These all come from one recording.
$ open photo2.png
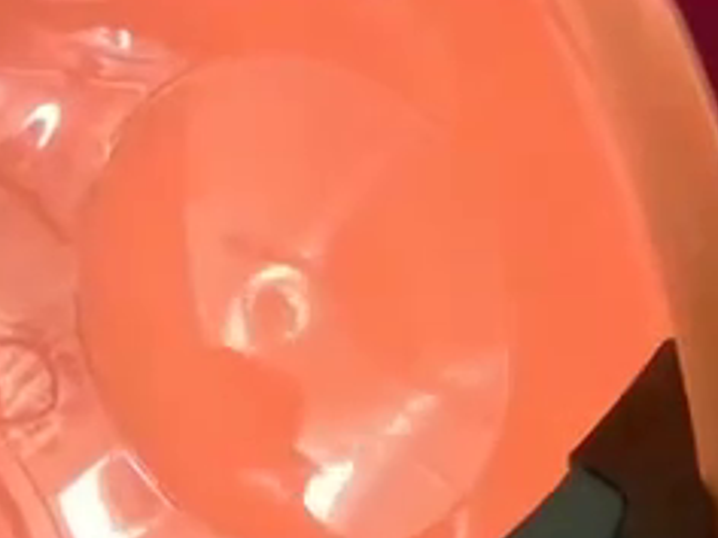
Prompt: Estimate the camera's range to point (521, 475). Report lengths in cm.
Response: about 13 centimeters

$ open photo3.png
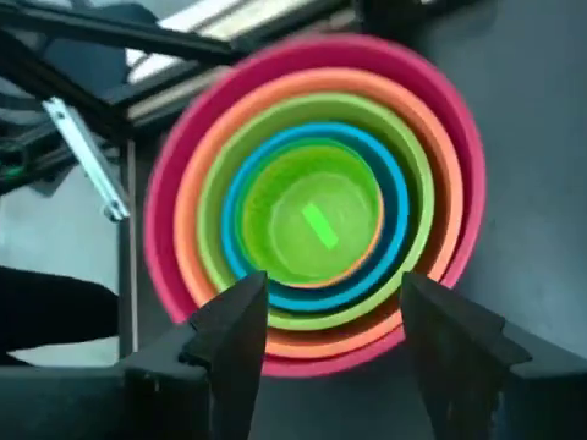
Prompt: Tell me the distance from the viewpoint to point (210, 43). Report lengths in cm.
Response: about 42 centimeters

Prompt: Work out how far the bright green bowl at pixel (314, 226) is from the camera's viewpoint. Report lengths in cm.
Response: about 34 centimeters

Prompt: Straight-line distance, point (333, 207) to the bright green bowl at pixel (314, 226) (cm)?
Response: about 2 centimeters

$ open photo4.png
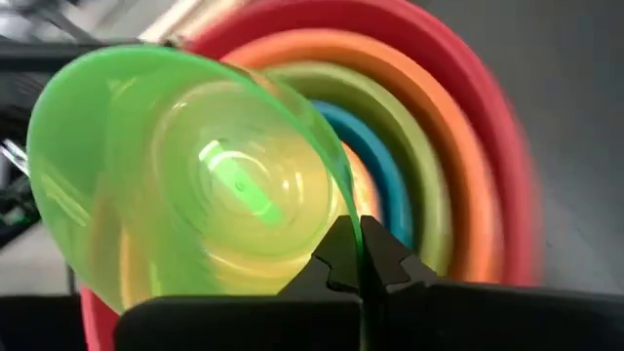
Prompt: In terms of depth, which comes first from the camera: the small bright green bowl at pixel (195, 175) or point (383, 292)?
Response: point (383, 292)

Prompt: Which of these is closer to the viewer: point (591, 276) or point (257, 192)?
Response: point (257, 192)

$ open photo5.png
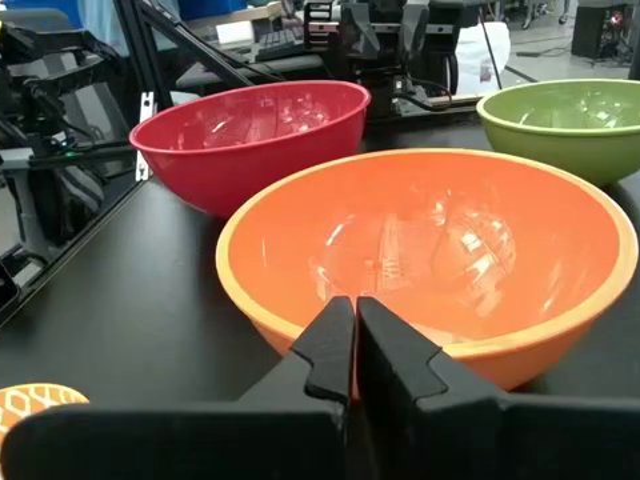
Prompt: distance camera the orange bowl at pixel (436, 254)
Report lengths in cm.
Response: about 31 centimeters

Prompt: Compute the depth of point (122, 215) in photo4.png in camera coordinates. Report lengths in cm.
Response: about 14 centimeters

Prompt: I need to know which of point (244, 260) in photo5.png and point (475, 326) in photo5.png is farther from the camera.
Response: point (475, 326) in photo5.png

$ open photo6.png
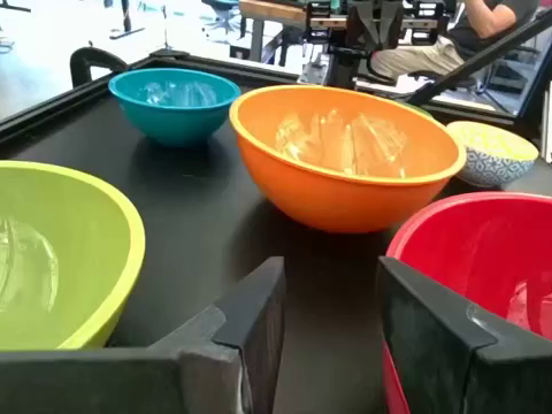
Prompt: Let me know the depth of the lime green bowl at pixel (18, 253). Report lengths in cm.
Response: about 27 centimeters

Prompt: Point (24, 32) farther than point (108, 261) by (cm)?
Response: about 393 centimeters

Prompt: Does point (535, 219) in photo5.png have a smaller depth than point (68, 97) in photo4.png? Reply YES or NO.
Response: NO

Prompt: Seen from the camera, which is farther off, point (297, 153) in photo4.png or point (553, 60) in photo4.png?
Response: point (553, 60) in photo4.png

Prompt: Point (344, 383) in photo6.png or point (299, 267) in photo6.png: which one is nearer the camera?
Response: point (344, 383) in photo6.png

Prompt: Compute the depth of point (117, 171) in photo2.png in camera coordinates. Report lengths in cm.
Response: about 16 centimeters

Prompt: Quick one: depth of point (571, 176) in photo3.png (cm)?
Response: about 34 centimeters

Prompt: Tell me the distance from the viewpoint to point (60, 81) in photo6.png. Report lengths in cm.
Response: about 323 centimeters

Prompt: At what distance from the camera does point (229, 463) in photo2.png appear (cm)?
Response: about 16 centimeters

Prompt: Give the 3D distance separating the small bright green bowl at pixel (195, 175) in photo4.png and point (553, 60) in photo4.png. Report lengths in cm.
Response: about 26 centimeters

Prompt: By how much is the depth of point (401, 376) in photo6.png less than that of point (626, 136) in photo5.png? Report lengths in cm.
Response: 27 centimeters

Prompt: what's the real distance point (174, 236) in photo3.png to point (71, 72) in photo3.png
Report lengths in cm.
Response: about 23 centimeters

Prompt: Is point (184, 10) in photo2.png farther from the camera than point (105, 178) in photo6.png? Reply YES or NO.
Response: NO

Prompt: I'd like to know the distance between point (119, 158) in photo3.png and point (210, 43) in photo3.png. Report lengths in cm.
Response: about 20 centimeters

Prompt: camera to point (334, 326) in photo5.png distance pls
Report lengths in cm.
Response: about 8 centimeters

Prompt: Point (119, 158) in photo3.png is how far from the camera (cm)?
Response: about 51 centimeters

